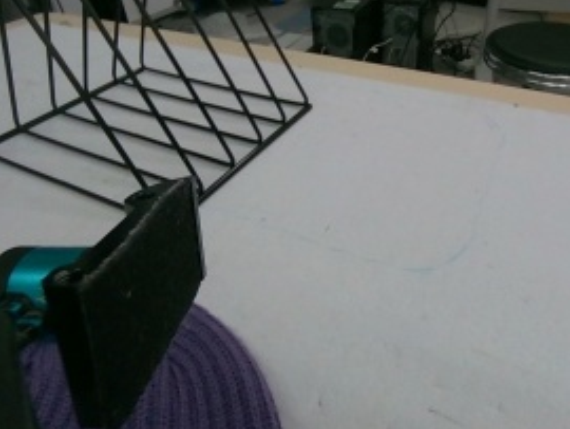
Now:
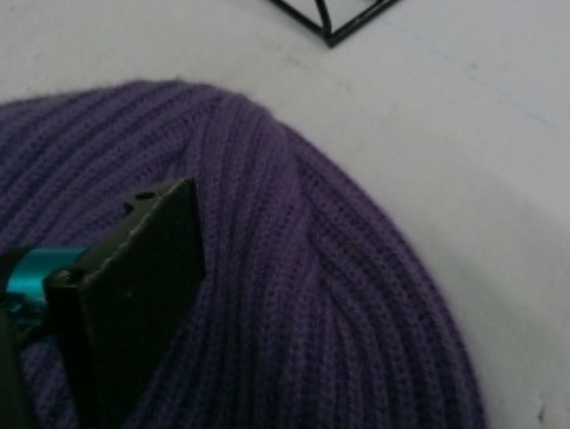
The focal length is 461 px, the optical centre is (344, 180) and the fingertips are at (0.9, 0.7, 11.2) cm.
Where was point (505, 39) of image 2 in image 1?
[282, 200]
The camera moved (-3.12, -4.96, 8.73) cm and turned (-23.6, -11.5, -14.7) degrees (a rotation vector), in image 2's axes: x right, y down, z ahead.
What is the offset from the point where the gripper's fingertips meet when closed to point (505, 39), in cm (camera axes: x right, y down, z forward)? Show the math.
Match in image 1: (282, 200)
Lens distortion: small
Without the rotation = (282, 200) rotated by (23.6, 11.5, 14.7) degrees = (397, -2)
Disparity in x = 397 - 505 = -108 px
Pixels from centre = 397 - 344 = 53 px
Depth = (focal length × move right - pixels from centre × move ahead) / disparity = (461 × (-3.12) - 53 × 8.73) / (-108) = (-1438.32 - 462.69) / (-108) = -1901.01 / (-108) = 17.6 cm
Right of the camera = (x - centre x) × depth / focal length = (505 - 344) × 17.6 / 461 = 6.1 cm
Down from the camera = (y - centre y) × depth / focal length = (39 - 180) × 17.6 / 461 = -5.4 cm
Offset = (right, down, depth) - fingertips = (6.1, -5.4, 17.6) - (0.9, 0.7, 11.2) = (5.2, -6.1, 6.4) cm
Between the fingers? no
